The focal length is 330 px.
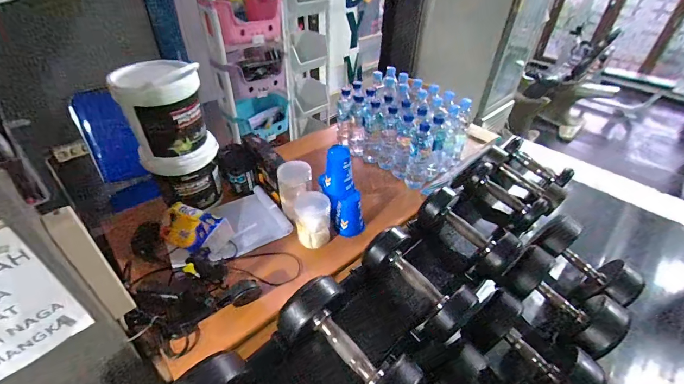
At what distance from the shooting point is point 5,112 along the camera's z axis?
121.7 cm

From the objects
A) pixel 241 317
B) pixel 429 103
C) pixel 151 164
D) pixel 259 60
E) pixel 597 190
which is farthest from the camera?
pixel 597 190

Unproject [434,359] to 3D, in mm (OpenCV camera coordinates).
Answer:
(216, 390, 774)

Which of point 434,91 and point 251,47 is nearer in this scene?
point 434,91

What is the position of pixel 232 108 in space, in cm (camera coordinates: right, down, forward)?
(-57.1, -43.8, 173.4)

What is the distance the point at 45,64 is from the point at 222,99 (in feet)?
2.292

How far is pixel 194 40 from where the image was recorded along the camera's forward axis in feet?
5.327

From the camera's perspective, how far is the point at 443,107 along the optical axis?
1.082 meters

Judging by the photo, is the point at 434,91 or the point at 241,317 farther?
the point at 434,91

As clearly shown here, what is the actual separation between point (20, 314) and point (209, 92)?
1515 mm

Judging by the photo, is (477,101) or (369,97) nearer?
(369,97)

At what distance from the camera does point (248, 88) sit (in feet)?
5.586

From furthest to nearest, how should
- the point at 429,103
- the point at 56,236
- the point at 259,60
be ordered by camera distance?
the point at 259,60 > the point at 429,103 > the point at 56,236

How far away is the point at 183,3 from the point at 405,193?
1.359 metres

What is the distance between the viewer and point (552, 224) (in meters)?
1.090

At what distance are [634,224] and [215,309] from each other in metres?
2.340

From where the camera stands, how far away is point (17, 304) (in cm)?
43.7

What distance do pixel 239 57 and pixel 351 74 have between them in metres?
1.150

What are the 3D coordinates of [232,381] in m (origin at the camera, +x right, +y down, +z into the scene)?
(-0.170, 0.296, 0.517)

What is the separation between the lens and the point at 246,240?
89.2 centimetres

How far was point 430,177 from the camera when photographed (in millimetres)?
1089

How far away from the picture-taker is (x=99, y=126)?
1443 mm

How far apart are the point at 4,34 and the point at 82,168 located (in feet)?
1.753
